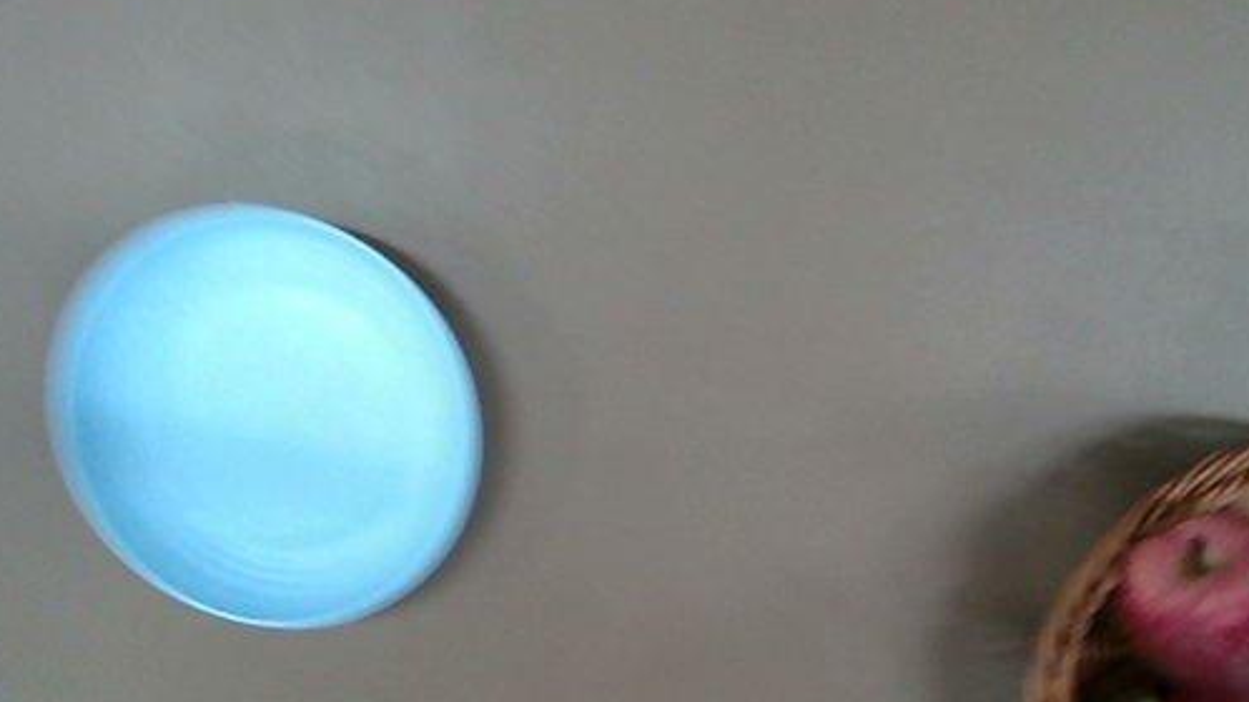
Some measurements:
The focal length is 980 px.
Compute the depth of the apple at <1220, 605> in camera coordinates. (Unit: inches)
14.3 inches.
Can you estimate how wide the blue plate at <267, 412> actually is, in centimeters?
20.4 centimeters.
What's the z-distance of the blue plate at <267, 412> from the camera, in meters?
0.467 meters.
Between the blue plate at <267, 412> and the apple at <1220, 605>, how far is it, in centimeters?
42.7 centimeters.
